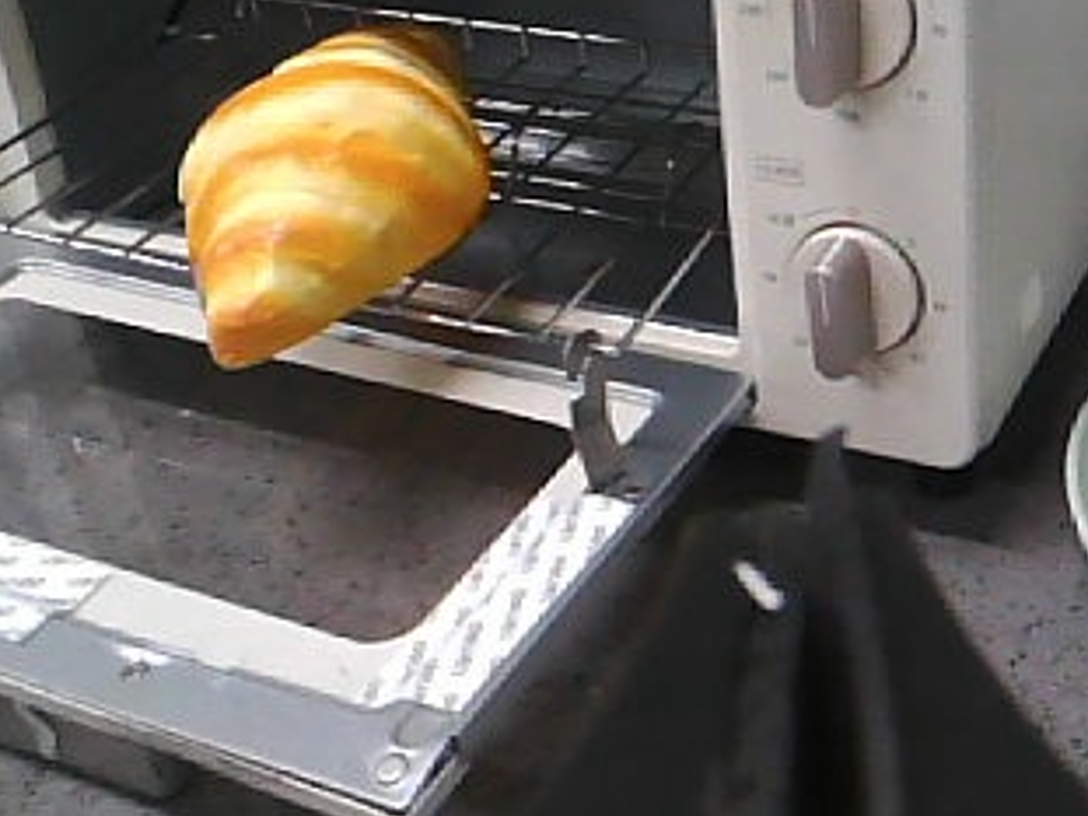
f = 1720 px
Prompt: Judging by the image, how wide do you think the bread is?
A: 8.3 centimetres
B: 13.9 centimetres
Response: A

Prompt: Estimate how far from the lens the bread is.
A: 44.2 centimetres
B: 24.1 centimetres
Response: A

